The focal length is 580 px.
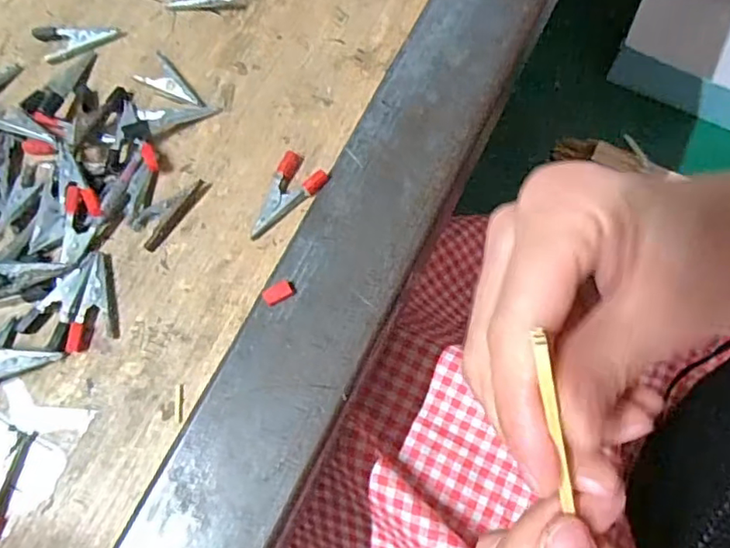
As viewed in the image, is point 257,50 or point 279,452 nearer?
point 279,452

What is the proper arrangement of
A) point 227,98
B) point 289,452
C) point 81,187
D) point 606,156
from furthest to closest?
point 606,156, point 227,98, point 81,187, point 289,452

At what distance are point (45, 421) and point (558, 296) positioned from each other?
0.739ft

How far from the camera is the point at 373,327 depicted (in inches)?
10.29

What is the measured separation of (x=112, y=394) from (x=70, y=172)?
0.360 feet

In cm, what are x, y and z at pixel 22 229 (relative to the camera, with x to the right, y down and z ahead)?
(-16.7, -2.2, 28.3)

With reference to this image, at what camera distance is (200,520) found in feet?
0.778

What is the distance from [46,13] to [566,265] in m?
0.325

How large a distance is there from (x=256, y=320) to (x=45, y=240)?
0.111 metres

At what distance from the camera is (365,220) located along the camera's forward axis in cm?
27.6

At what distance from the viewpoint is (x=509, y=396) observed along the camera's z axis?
0.497 feet

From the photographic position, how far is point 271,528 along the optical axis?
23.5 cm

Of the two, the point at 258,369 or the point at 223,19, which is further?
the point at 223,19

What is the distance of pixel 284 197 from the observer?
0.279m

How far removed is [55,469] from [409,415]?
0.174 metres

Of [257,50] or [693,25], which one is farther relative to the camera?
[693,25]

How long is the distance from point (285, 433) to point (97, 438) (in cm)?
8.4

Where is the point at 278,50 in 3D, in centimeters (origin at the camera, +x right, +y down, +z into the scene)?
(-4.7, -12.1, 31.2)

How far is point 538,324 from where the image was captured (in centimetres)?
15.4

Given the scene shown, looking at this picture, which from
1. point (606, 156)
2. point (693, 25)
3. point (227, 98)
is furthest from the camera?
point (693, 25)

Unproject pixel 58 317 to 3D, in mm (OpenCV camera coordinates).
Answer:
(-141, 20, 266)

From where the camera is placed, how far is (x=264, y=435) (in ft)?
0.811

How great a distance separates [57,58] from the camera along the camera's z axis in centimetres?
31.6
